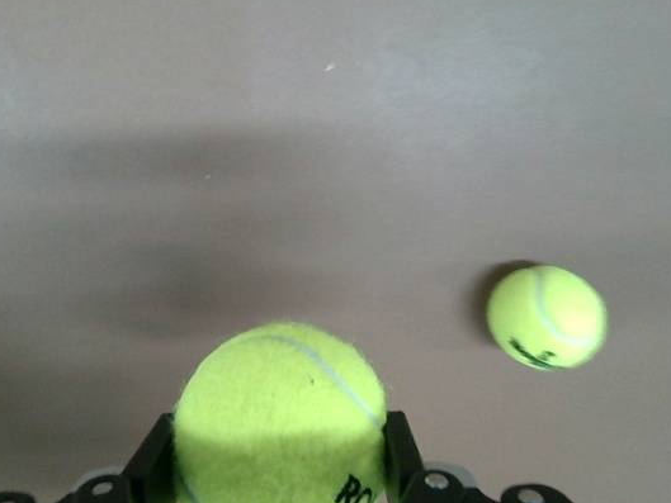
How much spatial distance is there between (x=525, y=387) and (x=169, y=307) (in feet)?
0.89

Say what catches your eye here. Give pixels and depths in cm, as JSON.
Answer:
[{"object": "ball", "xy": [280, 433], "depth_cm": 11.9}]

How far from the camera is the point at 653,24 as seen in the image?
1.018 feet

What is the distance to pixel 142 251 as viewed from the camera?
0.34 m

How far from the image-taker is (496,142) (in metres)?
0.33

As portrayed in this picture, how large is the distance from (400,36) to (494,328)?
0.20 m

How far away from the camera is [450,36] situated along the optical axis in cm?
30.8

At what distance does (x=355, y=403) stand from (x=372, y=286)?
0.22 m

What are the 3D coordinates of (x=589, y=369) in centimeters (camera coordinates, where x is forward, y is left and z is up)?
(37.2, -18.9, -8.8)

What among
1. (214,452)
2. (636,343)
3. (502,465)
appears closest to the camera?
(214,452)

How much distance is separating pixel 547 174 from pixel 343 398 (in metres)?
0.26

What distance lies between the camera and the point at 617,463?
395 millimetres

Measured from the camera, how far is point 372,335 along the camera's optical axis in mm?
360

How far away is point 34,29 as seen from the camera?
0.30 metres

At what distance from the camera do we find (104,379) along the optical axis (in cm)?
36.3

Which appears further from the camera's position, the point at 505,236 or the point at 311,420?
the point at 505,236

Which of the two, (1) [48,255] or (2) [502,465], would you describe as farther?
(2) [502,465]

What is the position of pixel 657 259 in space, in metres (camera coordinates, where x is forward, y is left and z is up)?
(0.351, -0.226, -0.005)
